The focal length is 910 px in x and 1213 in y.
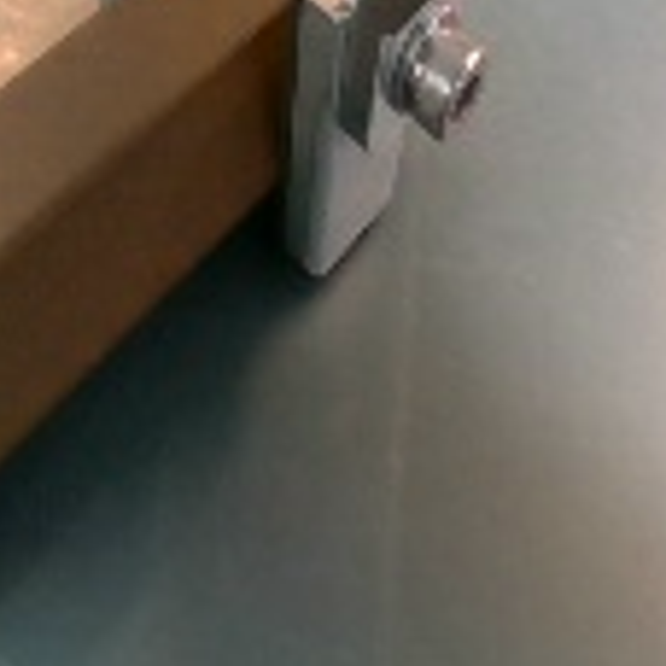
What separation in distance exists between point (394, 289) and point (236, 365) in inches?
1.06

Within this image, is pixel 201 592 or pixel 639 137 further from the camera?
pixel 639 137

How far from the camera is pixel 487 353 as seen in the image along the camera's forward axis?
14.1 centimetres

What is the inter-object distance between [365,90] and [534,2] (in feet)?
0.205

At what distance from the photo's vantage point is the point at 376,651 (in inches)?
4.63

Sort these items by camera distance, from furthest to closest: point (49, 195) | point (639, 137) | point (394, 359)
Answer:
point (639, 137), point (394, 359), point (49, 195)

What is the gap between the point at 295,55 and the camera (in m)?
0.145

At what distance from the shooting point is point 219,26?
134mm

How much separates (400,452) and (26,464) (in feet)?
0.171

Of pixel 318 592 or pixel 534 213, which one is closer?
pixel 318 592

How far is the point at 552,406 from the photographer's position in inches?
5.43

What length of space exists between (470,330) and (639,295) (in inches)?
1.10

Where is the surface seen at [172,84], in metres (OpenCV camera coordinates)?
(-0.023, -0.027, 0.128)

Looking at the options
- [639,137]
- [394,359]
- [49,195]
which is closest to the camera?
[49,195]

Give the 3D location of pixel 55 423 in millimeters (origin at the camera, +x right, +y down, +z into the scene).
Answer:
(-39, 10, 126)

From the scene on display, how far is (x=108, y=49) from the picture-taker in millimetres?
130

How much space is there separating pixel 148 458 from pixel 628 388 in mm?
70

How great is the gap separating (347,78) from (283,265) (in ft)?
0.081

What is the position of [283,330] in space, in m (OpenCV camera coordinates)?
(-0.008, 0.000, 0.138)

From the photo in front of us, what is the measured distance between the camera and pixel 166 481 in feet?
0.407

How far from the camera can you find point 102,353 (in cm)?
12.9

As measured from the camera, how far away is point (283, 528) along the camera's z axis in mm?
123
